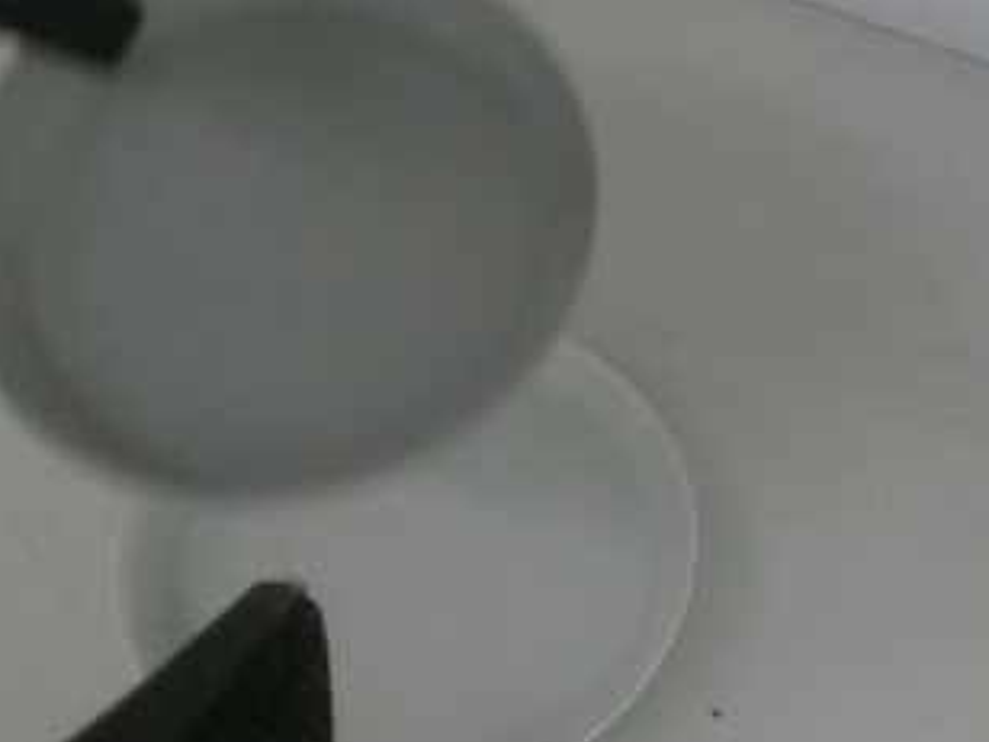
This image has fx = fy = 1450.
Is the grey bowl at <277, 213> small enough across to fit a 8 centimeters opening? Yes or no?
no

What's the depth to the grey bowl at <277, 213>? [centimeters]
44.4 centimeters

